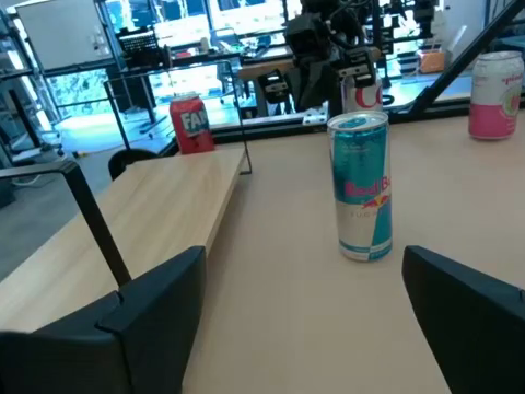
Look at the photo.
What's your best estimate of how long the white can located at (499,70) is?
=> 12.3cm.
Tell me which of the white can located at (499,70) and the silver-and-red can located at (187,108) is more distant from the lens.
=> The silver-and-red can.
